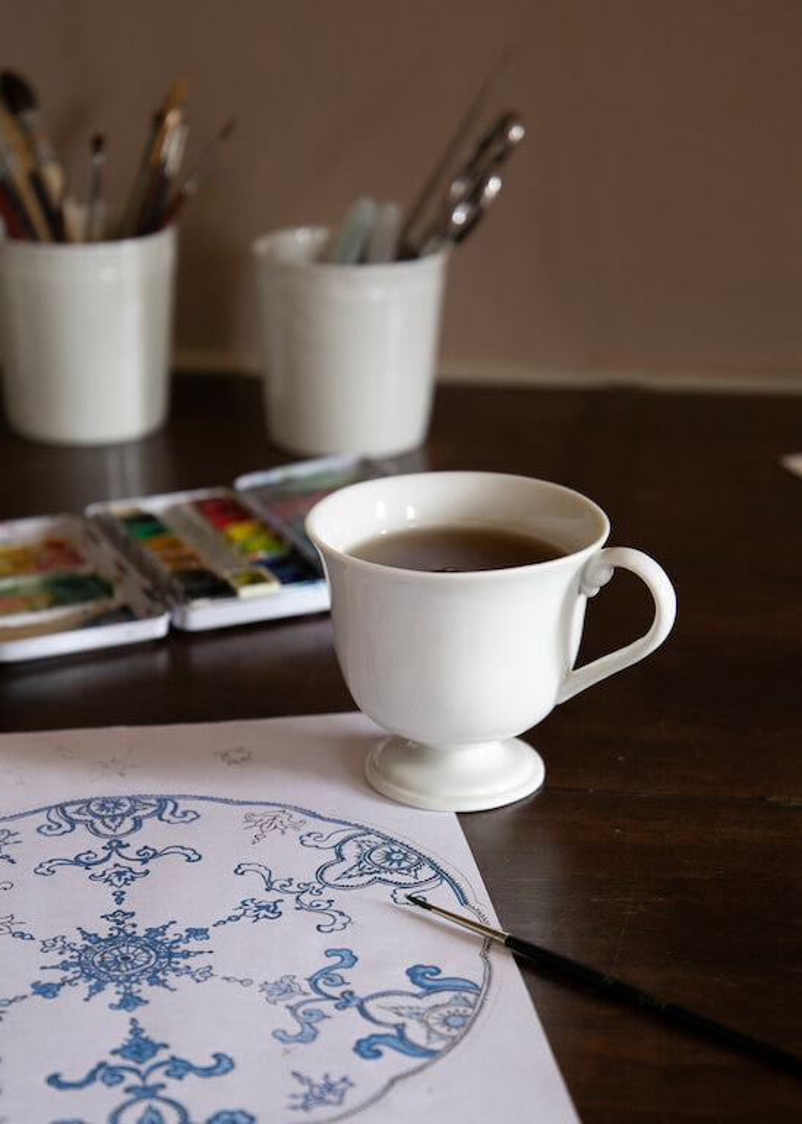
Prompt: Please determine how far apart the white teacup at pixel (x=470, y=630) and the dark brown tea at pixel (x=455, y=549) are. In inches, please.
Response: 1.9 inches.

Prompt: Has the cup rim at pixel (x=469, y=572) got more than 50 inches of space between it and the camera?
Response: No.

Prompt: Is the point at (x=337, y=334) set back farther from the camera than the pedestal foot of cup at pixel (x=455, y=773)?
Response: Yes.

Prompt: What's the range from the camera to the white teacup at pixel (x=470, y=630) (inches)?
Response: 24.2 inches.

